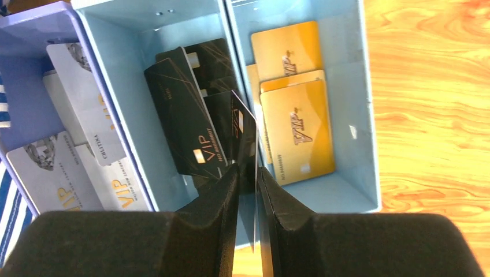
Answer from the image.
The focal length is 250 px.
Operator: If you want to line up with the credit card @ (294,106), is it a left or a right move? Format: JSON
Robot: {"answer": "right"}
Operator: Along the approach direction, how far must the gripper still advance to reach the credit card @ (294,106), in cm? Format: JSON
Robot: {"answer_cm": 7.4}
